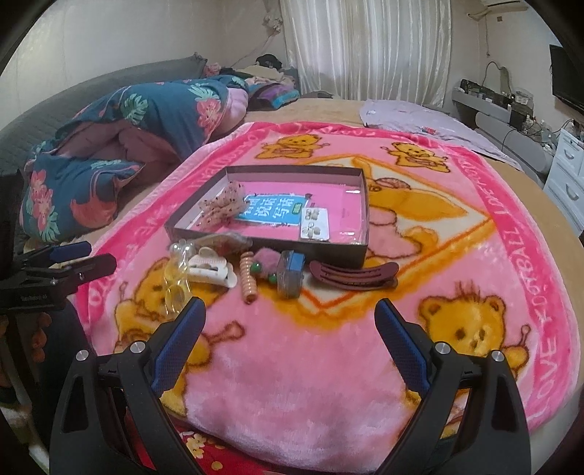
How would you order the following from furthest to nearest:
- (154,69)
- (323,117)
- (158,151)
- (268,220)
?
(154,69)
(323,117)
(158,151)
(268,220)

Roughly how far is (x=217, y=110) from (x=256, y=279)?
2.103 ft

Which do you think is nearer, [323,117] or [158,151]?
[158,151]

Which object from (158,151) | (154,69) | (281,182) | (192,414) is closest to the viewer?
(192,414)

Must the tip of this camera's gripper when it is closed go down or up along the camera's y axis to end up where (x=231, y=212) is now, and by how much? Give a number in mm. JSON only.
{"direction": "up", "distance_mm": 80}

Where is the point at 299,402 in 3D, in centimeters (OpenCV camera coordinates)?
(0.9, 14.7, 16.4)

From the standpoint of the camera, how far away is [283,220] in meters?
0.357

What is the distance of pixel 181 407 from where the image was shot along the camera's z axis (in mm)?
169

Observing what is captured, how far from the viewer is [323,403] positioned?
0.161 meters

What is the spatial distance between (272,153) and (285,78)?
2020 mm

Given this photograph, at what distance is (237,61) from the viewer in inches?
80.36

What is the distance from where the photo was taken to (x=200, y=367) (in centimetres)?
19.1

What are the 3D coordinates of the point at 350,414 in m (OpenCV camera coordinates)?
(0.054, 0.156, 0.151)

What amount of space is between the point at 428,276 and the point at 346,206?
0.182 meters

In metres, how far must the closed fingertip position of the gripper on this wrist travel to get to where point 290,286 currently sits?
0.105

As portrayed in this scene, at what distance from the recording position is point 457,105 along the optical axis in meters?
1.832

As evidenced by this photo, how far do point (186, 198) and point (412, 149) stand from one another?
0.658 meters

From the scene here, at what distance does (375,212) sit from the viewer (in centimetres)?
36.6

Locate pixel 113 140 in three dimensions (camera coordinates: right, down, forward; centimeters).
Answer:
(-59.7, -33.8, 52.7)

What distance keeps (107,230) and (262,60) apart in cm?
269.0

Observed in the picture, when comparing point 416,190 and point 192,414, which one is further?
point 416,190

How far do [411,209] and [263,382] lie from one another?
358 millimetres

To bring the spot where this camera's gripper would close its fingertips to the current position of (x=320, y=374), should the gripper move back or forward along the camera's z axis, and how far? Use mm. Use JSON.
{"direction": "forward", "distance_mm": 51}

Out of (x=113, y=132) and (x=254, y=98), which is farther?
(x=254, y=98)

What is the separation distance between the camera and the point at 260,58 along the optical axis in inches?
80.16

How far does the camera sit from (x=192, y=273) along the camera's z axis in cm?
25.8

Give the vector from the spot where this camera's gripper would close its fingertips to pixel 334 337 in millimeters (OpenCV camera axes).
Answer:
(44, 60, 77)
